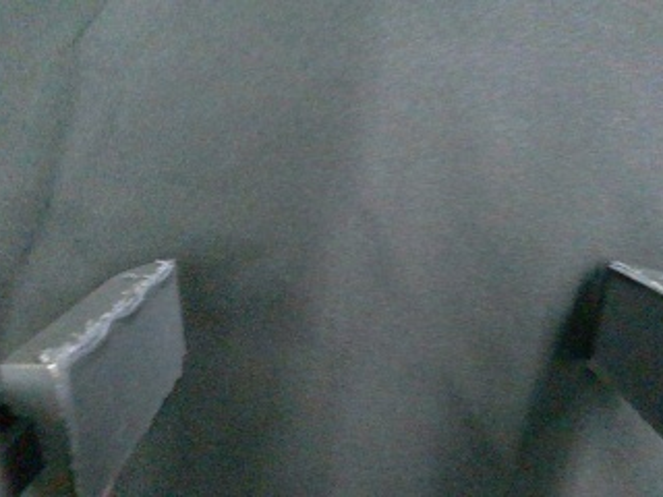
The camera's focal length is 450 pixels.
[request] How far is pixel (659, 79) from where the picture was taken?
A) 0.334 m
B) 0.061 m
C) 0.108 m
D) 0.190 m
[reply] C) 0.108 m
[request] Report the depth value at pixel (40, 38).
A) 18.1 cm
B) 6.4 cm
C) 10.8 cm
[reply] C) 10.8 cm
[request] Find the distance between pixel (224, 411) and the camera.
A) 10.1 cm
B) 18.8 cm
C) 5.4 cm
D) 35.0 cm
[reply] A) 10.1 cm
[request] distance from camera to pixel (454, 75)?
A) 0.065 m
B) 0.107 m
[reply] B) 0.107 m
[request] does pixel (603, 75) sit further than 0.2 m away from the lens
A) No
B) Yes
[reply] A) No
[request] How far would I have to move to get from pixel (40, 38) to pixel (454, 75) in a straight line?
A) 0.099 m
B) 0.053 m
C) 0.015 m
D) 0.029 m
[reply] A) 0.099 m
